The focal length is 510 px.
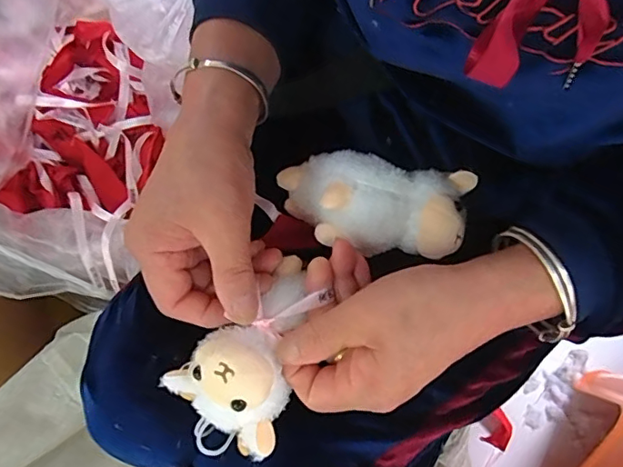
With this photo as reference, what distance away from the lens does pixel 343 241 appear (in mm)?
312

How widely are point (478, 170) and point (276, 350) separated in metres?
0.180

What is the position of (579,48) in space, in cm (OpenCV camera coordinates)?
(11.5, -7.9, 21.2)

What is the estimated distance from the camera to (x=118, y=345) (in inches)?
13.40

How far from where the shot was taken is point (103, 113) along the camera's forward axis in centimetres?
57.7

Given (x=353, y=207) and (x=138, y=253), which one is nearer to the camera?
(x=138, y=253)

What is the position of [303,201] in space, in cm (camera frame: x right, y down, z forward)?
(-0.5, -2.2, 35.2)

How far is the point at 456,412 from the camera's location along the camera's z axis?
1.122 ft

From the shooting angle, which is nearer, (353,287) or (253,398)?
(253,398)

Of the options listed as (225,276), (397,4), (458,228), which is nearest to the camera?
(397,4)

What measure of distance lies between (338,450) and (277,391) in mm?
55

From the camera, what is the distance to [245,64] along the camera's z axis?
1.077 ft

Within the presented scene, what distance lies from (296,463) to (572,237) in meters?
0.205

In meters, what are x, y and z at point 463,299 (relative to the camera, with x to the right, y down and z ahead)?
(0.079, 0.034, 0.263)

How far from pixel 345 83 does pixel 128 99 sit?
0.309 metres

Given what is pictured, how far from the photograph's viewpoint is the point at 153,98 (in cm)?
53.4

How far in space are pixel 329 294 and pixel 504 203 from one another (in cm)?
13.6

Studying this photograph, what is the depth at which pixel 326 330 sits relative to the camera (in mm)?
274

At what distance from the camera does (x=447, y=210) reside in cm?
32.4

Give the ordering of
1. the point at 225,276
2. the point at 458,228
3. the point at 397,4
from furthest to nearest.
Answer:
the point at 458,228 → the point at 225,276 → the point at 397,4

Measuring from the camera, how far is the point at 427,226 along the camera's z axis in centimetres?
32.7

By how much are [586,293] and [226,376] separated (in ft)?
0.648

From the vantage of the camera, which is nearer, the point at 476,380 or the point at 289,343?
the point at 289,343
